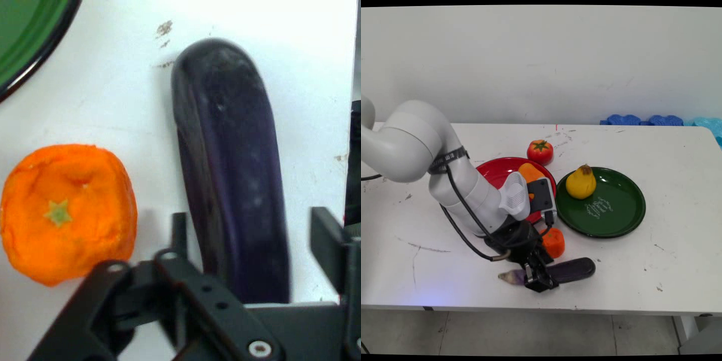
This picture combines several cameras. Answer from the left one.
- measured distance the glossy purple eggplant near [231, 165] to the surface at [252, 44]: 95 mm
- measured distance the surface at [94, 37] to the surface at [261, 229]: 132 mm
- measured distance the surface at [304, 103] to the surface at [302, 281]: 91 mm
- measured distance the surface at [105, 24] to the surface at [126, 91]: 37 mm
